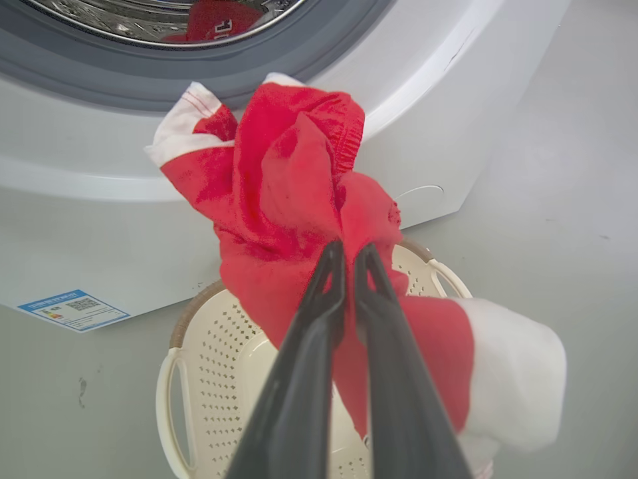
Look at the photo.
Measured point to point, the spot at pixel (x=111, y=265) and the basket at (x=219, y=346) are 5.9 inches apart.
The distance between the camera and the spot at pixel (x=66, y=176) comes out to 11.2 inches.
For the spot at pixel (x=494, y=228) versus the basket at (x=219, y=346), closer to the camera is the basket at (x=219, y=346).
The distance between the camera and the spot at pixel (x=526, y=118) comes out to 27.6 inches.
As for the spot at pixel (x=101, y=409) and the spot at pixel (x=106, y=76), the farther away is the spot at pixel (x=101, y=409).
The estimated depth of the spot at pixel (x=111, y=265) from the camera is 14.9 inches.
In camera coordinates, the spot at pixel (x=44, y=115) has a depth of 9.7 inches.
As the crow flies, the spot at pixel (x=66, y=176) to the spot at pixel (x=101, y=409) is 13.8 inches.
